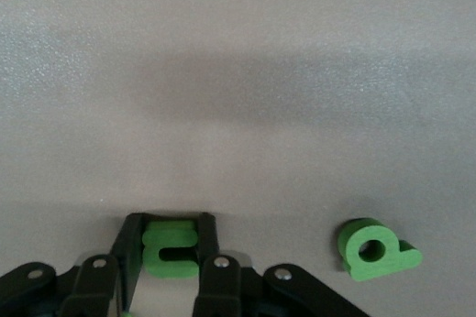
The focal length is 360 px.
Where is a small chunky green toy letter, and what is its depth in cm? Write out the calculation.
Location: (371, 252)
Edges: (371, 219), (386, 274)
Size in pixels = sqrt((386 - 371)^2 + (274 - 219)^2) = 57 px
True size ≈ 2.5 cm
Distance = focal length * true size / size in pixels = 360 * 2.5 / 57 = 15.8 cm
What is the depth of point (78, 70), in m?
0.15
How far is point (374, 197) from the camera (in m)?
0.16
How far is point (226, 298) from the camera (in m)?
0.09
